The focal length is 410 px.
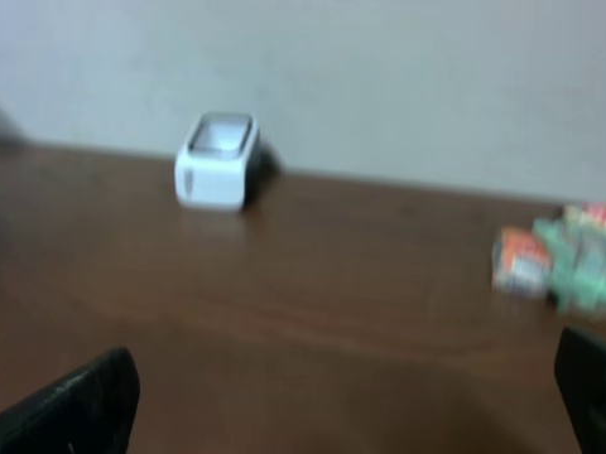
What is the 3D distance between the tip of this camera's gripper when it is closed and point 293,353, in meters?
0.238

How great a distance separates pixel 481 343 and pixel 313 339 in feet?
0.458

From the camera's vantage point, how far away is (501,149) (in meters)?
0.545

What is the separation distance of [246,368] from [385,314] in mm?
128

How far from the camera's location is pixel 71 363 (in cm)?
31.7

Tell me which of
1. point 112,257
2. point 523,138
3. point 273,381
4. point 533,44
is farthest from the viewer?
point 523,138

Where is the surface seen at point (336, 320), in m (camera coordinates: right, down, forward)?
(0.029, 0.081, 0.354)

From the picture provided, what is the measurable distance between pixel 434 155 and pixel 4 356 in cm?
51.9

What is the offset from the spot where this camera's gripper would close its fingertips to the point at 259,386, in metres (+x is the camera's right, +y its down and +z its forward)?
(-0.038, 0.080, 0.203)

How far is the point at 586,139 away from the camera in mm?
513

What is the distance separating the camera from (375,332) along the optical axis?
0.342 m

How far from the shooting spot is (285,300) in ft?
1.235

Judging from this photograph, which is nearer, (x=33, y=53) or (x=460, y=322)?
(x=460, y=322)

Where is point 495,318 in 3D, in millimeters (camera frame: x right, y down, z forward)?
(173, 83, 355)

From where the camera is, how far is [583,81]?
0.482 metres

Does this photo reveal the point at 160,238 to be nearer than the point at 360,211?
Yes

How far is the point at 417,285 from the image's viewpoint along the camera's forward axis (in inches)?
15.53

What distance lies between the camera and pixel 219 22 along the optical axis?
1.823 ft

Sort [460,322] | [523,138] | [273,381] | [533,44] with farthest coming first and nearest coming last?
[523,138], [533,44], [460,322], [273,381]

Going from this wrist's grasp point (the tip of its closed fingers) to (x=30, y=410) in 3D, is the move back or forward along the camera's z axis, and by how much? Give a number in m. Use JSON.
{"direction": "back", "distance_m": 0.025}

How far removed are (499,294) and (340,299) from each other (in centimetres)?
15.6

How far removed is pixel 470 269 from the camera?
0.417m

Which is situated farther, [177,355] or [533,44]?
[533,44]

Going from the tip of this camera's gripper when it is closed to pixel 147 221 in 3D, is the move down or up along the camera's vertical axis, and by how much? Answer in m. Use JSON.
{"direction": "up", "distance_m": 0.041}

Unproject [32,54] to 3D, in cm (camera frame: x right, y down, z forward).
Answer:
(-40.8, -26.1, 64.8)

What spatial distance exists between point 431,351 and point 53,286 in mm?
342

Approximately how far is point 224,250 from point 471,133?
363 mm
